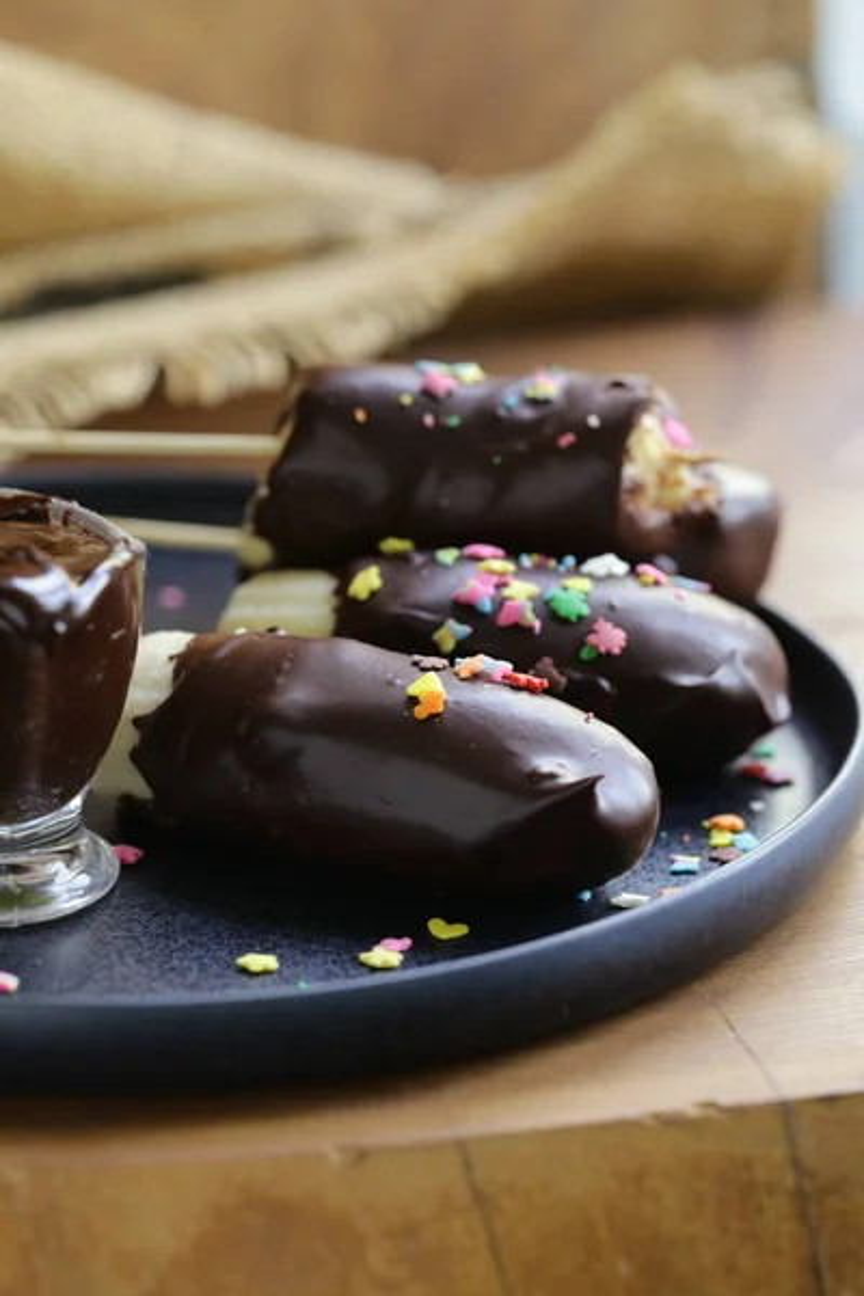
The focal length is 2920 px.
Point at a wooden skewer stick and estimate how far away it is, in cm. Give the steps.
Pixel: (182, 534)
Opposite edges: (109, 519), (238, 543)
Apparent size = sqrt((238 - 109)^2 + (543 - 519)^2) = 131 px
Actual size ≈ 2.8 cm
Depth = focal length * actual size / apparent size = 2920 * 2.8 / 131 = 62.4 cm
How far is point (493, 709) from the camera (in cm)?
46.9
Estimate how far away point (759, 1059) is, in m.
0.438
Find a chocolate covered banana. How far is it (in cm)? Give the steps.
Pixel: (560, 636)
Opposite edges: (245, 584), (785, 687)
Apparent size = sqrt((785 - 245)^2 + (687 - 584)^2) = 550 px
Actual size ≈ 9.7 cm
Depth = focal length * actual size / apparent size = 2920 * 9.7 / 550 = 51.5 cm
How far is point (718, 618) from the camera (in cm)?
51.9
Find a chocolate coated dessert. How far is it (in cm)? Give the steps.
Pixel: (387, 767)
Opposite edges: (137, 720), (655, 819)
Apparent size = sqrt((655 - 137)^2 + (819 - 720)^2) = 527 px
Actual size ≈ 8.5 cm
Depth = focal length * actual size / apparent size = 2920 * 8.5 / 527 = 47.1 cm
